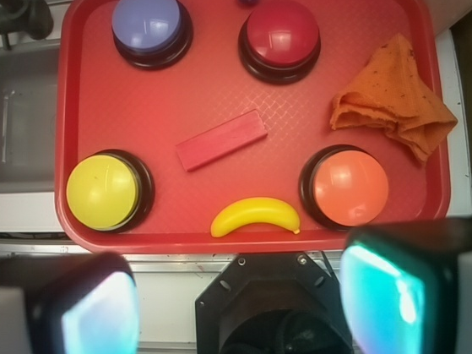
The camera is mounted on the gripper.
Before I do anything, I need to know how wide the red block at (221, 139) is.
29 mm
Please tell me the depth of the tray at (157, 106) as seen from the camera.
293 mm
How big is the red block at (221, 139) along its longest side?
90 mm
